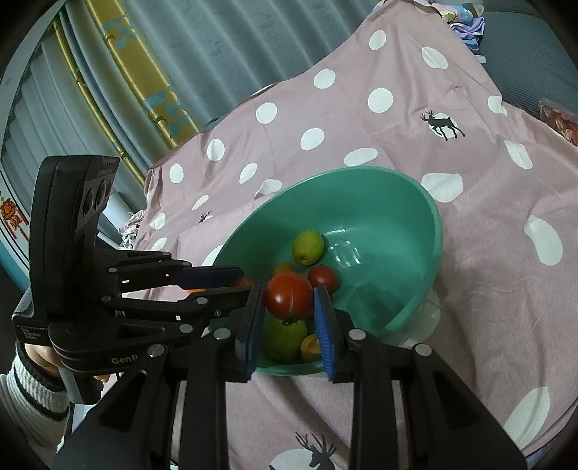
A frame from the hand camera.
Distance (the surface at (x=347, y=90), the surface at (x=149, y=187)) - 773 mm
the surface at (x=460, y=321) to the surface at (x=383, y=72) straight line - 545 mm
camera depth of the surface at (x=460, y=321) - 126 mm
